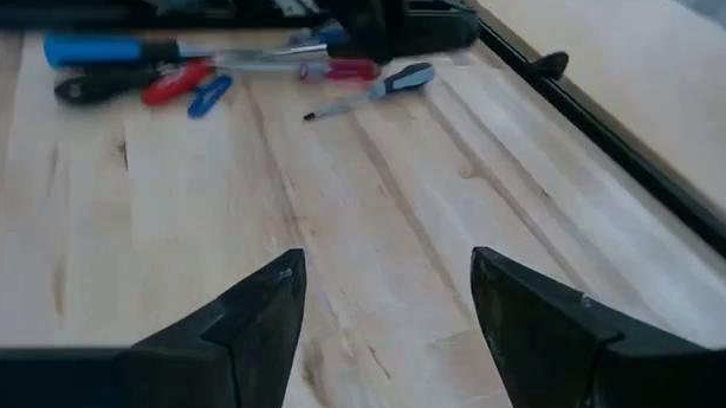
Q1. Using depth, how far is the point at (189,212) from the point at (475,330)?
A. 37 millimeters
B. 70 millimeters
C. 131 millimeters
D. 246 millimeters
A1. D

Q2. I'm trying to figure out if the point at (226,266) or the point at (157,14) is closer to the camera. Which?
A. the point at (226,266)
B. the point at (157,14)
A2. A

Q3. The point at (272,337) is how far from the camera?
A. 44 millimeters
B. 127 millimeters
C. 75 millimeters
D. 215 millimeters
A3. C

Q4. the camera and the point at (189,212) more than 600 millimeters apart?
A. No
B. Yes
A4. A

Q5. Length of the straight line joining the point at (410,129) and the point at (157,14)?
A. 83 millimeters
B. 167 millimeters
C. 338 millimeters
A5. C

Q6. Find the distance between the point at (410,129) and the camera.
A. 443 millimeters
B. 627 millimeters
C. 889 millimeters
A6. A

